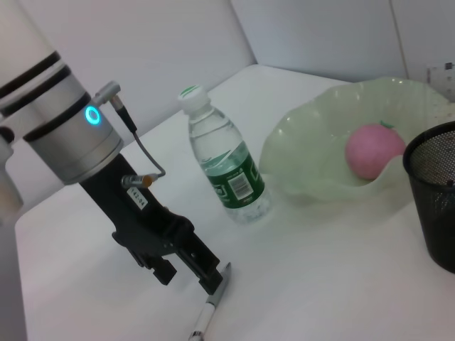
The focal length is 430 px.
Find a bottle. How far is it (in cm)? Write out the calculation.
Position in the image: (225, 167)
Opposite edges: (187, 87), (257, 220)
Size in the image = √((257 - 187)² + (220 - 87)²) = 150 px
True size ≈ 18.2 cm
Depth = focal length · true size / size in the image = 430 · 18.2 / 150 = 52.2 cm
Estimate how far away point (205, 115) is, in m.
0.47
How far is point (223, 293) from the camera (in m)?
0.46
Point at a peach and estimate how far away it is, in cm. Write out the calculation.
Position in the image: (374, 150)
Opposite edges: (350, 168), (392, 129)
Size in the image = √((392 - 350)² + (168 - 129)²) = 57 px
True size ≈ 6.2 cm
Depth = focal length · true size / size in the image = 430 · 6.2 / 57 = 46.8 cm
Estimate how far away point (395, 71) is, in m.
0.61
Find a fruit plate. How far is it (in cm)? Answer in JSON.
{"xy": [306, 141], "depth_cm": 57.8}
